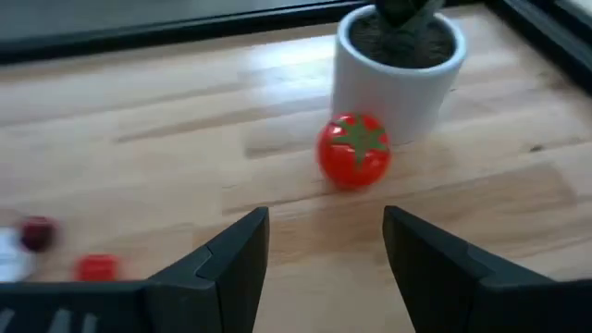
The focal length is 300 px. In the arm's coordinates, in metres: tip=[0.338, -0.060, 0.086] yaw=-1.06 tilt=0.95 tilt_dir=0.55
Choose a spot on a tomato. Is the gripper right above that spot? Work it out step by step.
Tomato: pixel (353, 150)
Spot straight below the gripper: (324, 283)
Error right in the image ≈ 0.021 m
Error up in the image ≈ 0.074 m
Image right, in the arm's axes = (cos(yaw), sin(yaw)) = (cos(-1.06), sin(-1.06)) = (0.489, -0.872)
Image up, in the arm's axes = (-sin(yaw), cos(yaw)) = (0.872, 0.489)
Move = error right × image right + error up × image up = 0.021 × (0.489, -0.872) + 0.074 × (0.872, 0.489) = (0.075, 0.018) m
New position = tip + move = (0.338, -0.060) + (0.075, 0.018) = (0.413, -0.042) m
Distance to move = √(0.075² + 0.018²) = 0.077 m
Lined up (within 0.02 m)? 0.077 ≥ 0.02, so no
